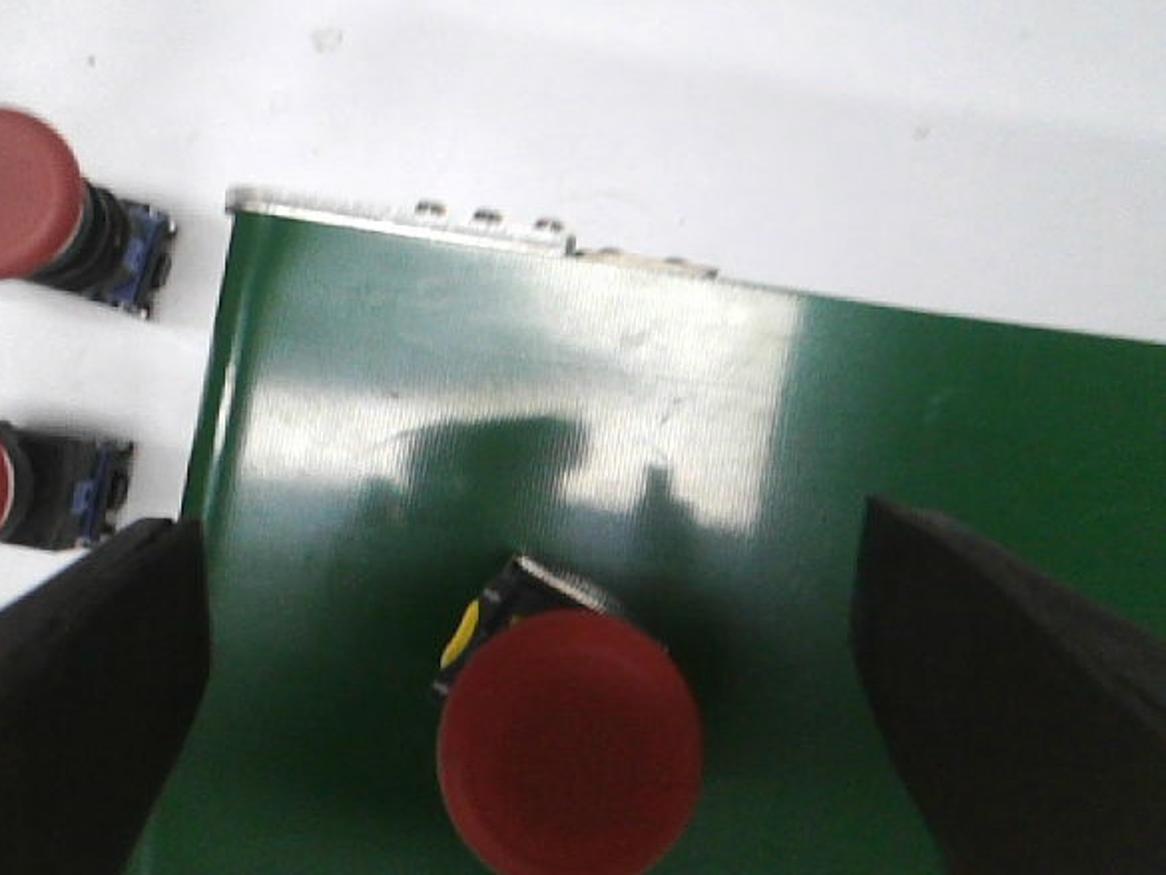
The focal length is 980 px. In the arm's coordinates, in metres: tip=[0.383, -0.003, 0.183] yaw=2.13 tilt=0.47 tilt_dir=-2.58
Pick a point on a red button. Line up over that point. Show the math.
Red button: at (571, 740)
Spot straight below the gripper: (515, 558)
Offset right in the image ≈ 0.008 m
Offset up in the image ≈ -0.020 m
Image right, in the arm's axes = (cos(yaw), sin(yaw)) = (cos(2.13), sin(2.13)) = (-0.531, 0.848)
Image up, in the arm's axes = (-sin(yaw), cos(yaw)) = (-0.848, -0.531)
Move = offset right × image right + offset up × image up = 0.008 × (-0.531, 0.848) + (-0.020) × (-0.848, -0.531) = (0.013, 0.017) m
Goal = tip + move = (0.383, -0.003) + (0.013, 0.017) = (0.396, 0.014) m
Length of the move = √(0.013² + 0.017²) = 0.021 m
Lined up to begin with (within 0.02 m)? 0.021 ≥ 0.02, so no
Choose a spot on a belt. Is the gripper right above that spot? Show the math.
Belt: at (690, 437)
Spot straight below the gripper: (515, 558)
Offset right in the image ≈ 0.038 m
Offset up in the image ≈ 0.027 m
Image right, in the arm's axes = (cos(yaw), sin(yaw)) = (cos(2.13), sin(2.13)) = (-0.531, 0.848)
Image up, in the arm's axes = (-sin(yaw), cos(yaw)) = (-0.848, -0.531)
Move = offset right × image right + offset up × image up = 0.038 × (-0.531, 0.848) + 0.027 × (-0.848, -0.531) = (-0.043, 0.018) m
Goal = tip + move = (0.383, -0.003) + (-0.043, 0.018) = (0.340, 0.015) m
Length of the move = √((-0.043)² + 0.018²) = 0.047 m
Lined up (within 0.02 m)? 0.047 ≥ 0.02, so no
